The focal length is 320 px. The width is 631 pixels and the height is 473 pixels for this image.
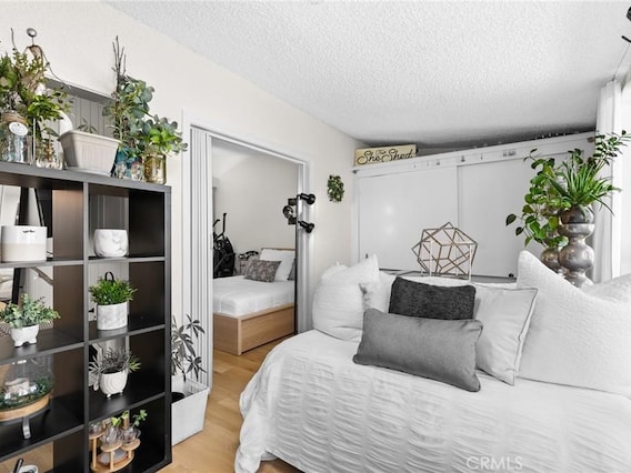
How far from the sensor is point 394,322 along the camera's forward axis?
5.01 ft

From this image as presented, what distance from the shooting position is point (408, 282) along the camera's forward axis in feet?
5.88

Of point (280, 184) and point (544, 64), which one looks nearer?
point (544, 64)

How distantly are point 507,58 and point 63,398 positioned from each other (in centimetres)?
326

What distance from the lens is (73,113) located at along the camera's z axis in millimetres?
1733

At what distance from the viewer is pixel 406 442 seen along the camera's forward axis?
1.26 m

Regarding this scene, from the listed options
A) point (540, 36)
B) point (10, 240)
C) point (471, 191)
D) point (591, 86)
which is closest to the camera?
point (10, 240)

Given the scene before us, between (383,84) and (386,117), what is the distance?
76cm

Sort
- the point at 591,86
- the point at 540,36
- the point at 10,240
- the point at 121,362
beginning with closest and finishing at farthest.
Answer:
the point at 10,240, the point at 121,362, the point at 540,36, the point at 591,86

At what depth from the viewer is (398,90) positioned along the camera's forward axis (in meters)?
2.79

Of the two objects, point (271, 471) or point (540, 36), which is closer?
point (271, 471)

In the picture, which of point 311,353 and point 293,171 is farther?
point 293,171

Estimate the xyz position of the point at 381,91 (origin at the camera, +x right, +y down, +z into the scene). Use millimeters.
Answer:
(573, -1260, 2827)

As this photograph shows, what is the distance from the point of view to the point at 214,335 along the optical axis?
134 inches

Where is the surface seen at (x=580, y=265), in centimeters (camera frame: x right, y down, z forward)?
(153, 17, 190)

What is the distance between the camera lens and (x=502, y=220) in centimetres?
361

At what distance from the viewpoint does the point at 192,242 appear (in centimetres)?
235

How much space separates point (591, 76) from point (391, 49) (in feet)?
5.18

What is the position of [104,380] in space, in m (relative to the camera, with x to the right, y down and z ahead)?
(-0.99, 0.67, 1.50)

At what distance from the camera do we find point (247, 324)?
3306 mm

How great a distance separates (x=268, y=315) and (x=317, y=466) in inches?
84.5

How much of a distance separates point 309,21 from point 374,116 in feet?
5.43

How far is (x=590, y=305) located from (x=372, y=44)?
189 centimetres
